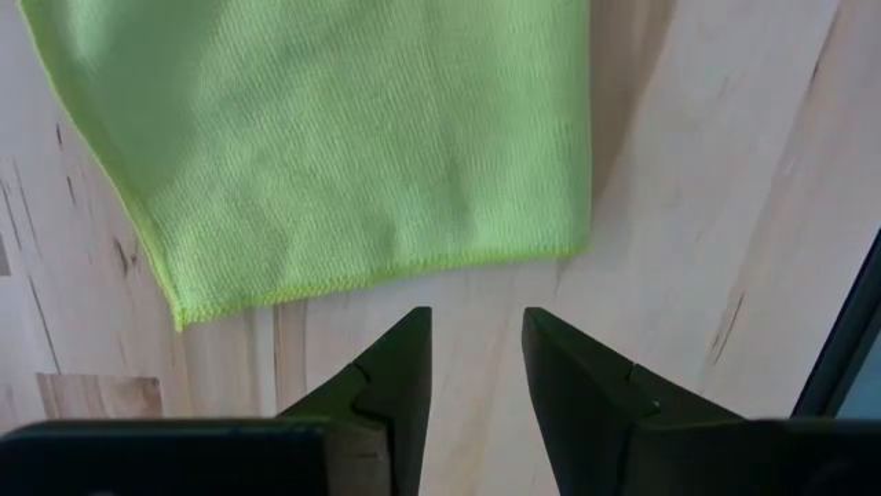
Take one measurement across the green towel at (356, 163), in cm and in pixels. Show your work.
Physical span ≈ 16.0 cm
Endpoints: (101, 163), (588, 163)
Span in pixels = 588 - 101 = 487 px
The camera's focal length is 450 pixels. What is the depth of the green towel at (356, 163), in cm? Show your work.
Distance from the camera = focal length × physical span / span in pixels = 450 × 16.0 / 487 = 14.8 cm
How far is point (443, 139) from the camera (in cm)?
14.8
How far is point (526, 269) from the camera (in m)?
0.168
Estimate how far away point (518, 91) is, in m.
0.144
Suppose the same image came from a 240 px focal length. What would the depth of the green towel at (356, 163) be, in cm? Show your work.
Distance from the camera = focal length × physical span / span in pixels = 240 × 16.0 / 487 = 7.9 cm
